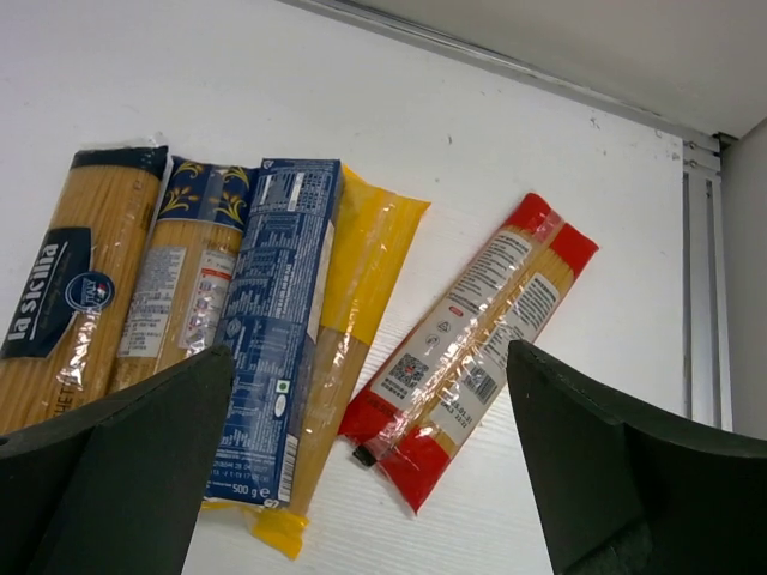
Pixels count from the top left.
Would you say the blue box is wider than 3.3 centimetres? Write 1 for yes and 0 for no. 1
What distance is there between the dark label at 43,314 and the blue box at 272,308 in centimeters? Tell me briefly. Estimated: 15.8 centimetres.
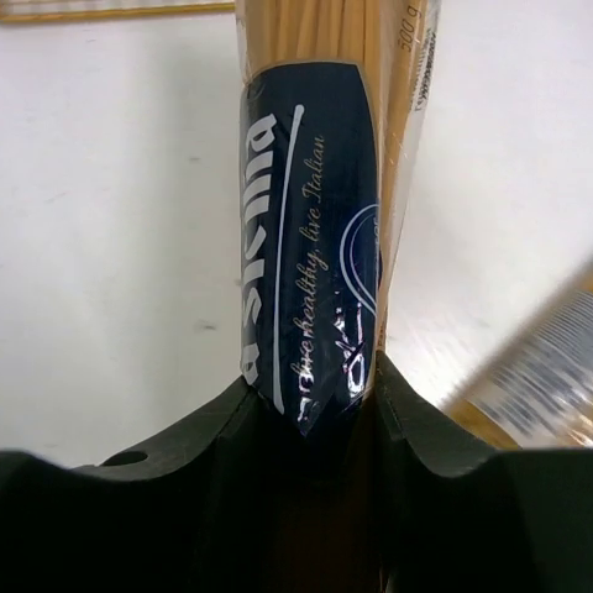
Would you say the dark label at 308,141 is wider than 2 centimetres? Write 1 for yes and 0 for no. 1
